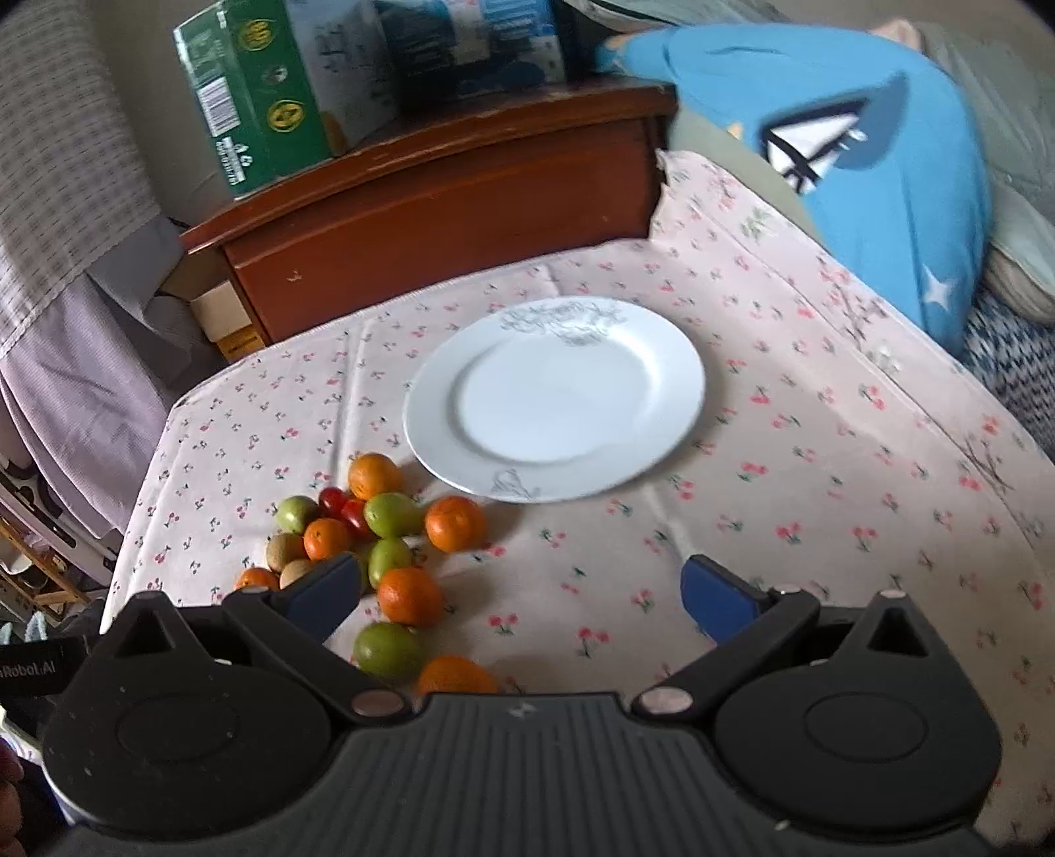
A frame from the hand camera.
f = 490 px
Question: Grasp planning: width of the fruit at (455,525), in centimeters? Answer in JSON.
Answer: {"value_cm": 3.3}

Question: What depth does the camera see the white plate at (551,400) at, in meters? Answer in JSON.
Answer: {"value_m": 0.332}

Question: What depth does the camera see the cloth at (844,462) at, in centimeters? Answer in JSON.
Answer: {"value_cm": 24.3}

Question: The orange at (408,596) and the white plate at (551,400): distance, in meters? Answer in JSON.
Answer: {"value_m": 0.167}

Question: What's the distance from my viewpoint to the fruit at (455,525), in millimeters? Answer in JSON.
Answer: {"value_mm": 253}

